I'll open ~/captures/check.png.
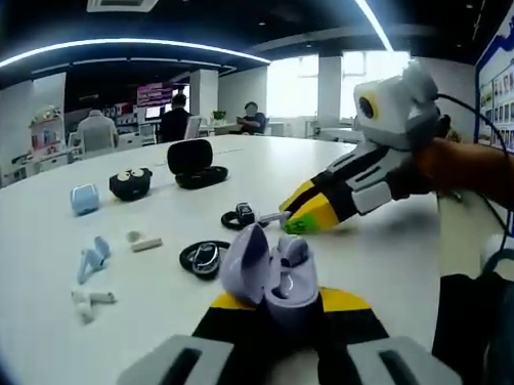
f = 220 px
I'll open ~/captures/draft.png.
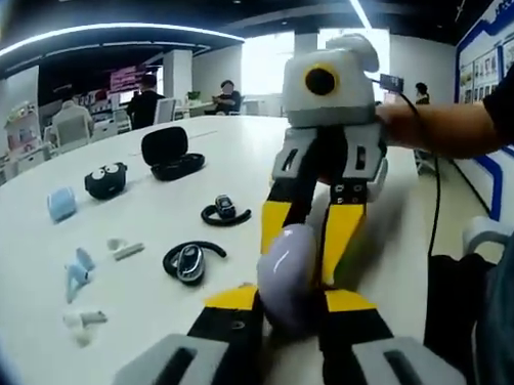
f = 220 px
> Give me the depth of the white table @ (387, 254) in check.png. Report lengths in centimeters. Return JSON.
{"estimate_cm": 14.8}
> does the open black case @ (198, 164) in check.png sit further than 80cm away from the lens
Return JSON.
{"estimate": false}
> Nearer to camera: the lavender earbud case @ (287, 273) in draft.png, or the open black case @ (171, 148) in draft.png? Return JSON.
{"estimate": "lavender earbud case"}
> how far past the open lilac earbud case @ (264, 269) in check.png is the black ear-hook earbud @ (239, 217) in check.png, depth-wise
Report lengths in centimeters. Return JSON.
{"estimate_cm": 12.2}
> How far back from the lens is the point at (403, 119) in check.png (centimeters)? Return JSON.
{"estimate_cm": 14.1}
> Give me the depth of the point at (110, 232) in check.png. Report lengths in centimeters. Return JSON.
{"estimate_cm": 19.5}
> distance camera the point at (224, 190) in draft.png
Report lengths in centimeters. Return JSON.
{"estimate_cm": 26.4}
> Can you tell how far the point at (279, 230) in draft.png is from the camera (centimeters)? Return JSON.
{"estimate_cm": 12.7}
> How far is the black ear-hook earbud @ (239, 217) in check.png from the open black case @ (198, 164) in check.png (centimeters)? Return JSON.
{"estimate_cm": 19.1}
